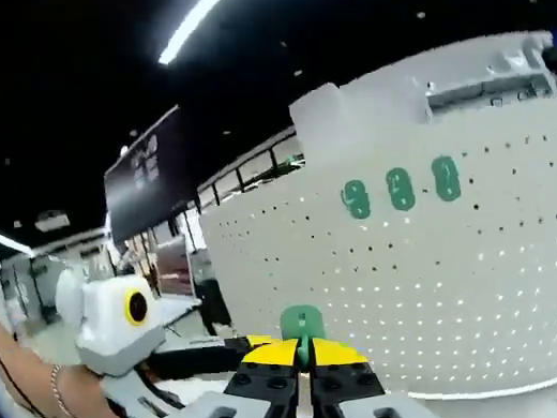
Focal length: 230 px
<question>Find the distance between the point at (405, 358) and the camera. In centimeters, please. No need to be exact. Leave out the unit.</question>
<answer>22</answer>
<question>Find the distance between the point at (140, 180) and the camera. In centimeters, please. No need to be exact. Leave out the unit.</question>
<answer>73</answer>
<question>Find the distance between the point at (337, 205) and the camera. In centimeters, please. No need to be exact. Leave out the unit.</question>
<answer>27</answer>
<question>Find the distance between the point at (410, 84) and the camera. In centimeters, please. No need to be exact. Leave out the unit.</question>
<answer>205</answer>
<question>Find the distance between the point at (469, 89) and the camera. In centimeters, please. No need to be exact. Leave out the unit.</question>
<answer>136</answer>
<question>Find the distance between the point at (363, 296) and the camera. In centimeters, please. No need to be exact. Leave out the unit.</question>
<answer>26</answer>
